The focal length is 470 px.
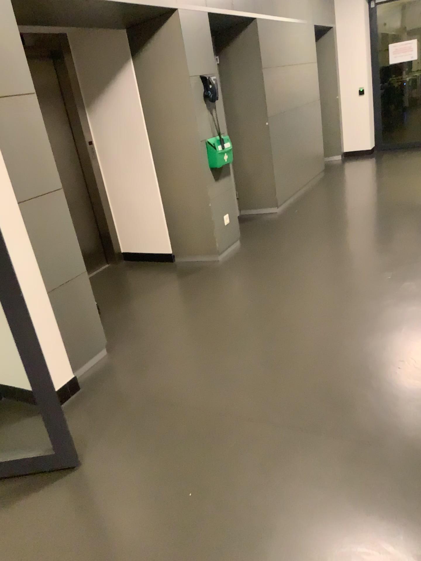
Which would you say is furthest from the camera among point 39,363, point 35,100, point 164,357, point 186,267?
point 186,267

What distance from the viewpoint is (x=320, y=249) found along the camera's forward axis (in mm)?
4219

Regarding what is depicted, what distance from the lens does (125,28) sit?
3.78 meters

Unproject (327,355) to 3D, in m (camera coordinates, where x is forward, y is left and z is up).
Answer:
(2.61, -0.65, -0.45)

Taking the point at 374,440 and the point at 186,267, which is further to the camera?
the point at 186,267

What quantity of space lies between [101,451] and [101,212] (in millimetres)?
2932

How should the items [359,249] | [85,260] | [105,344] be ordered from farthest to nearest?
[85,260] > [359,249] > [105,344]

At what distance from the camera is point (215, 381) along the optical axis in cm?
255

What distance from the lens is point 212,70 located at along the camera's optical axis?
415cm

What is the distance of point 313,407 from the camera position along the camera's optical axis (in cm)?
220

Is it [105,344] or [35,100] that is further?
[105,344]

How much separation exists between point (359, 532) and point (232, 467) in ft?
1.82

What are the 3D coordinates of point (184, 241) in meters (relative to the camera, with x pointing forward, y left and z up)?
(4.43, 0.24, 0.32)

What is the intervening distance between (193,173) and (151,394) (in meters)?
2.24

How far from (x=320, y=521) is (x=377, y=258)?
2.55 m

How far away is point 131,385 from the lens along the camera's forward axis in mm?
2641

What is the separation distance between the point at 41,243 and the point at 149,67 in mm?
2120

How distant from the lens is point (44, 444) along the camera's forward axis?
223 centimetres

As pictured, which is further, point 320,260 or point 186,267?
point 186,267

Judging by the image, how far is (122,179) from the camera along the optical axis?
14.6 feet

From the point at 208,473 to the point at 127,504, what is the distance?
341mm

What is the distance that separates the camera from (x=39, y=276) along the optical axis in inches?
100

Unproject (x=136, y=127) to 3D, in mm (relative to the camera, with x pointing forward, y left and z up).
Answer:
(4129, 648, 1298)
